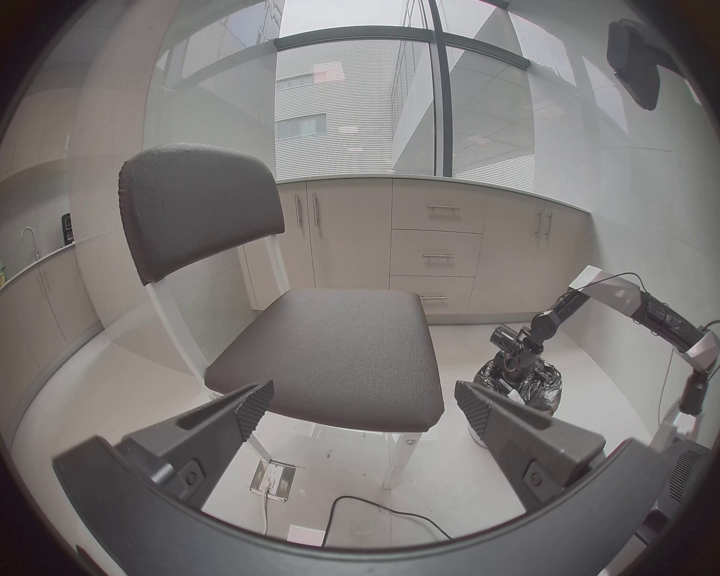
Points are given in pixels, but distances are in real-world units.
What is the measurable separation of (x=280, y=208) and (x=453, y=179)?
714 millimetres

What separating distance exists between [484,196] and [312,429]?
1178 mm

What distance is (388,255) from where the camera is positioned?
2.946 ft

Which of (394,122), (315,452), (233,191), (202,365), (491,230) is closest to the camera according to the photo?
(202,365)

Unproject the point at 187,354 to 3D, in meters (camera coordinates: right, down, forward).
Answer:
(-0.279, 0.106, 0.240)

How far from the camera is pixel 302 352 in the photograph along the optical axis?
30.9cm

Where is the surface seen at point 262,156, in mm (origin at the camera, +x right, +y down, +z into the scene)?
(-632, -851, 1026)

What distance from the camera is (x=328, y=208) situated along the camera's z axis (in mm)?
819

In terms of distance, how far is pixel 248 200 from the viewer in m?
0.354

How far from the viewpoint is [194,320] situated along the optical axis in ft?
2.066

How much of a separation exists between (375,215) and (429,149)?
80.7 cm

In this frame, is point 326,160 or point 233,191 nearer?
point 233,191

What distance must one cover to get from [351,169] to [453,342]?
126.3cm

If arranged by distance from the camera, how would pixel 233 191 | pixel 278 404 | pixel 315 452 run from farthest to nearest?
1. pixel 315 452
2. pixel 233 191
3. pixel 278 404

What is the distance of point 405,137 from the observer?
1095 millimetres

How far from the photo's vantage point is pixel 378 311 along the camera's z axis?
1.406 feet

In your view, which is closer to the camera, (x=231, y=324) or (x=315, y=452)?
(x=315, y=452)

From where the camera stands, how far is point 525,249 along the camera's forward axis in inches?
32.72

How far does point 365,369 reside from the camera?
0.902ft

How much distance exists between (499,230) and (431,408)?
3.078 feet

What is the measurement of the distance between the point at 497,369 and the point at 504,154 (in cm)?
142.9

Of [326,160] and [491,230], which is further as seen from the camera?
[326,160]

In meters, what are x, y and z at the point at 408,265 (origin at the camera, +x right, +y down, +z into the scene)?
(0.231, -0.109, 0.916)
